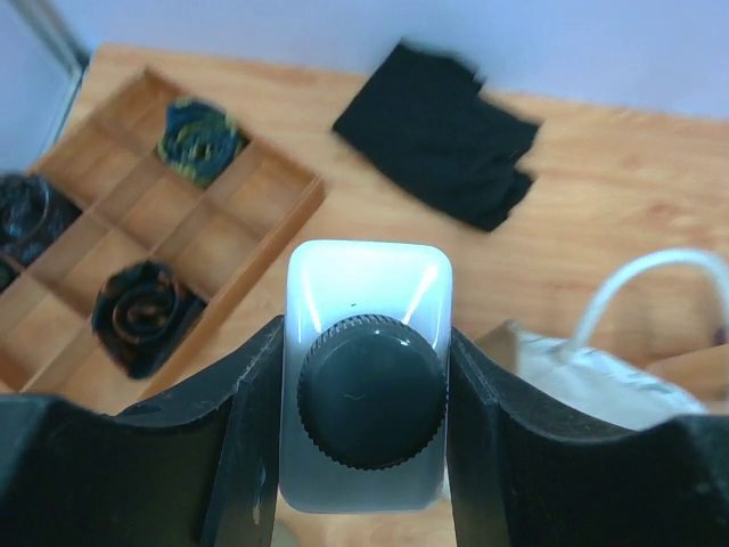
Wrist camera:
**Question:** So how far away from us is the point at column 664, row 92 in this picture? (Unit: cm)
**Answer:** 55.3 centimetres.

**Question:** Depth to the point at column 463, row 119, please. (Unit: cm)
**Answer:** 51.3 centimetres.

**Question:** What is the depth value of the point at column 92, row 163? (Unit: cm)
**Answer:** 51.1 centimetres.

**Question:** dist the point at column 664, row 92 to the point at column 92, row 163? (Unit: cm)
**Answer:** 70.1 centimetres.

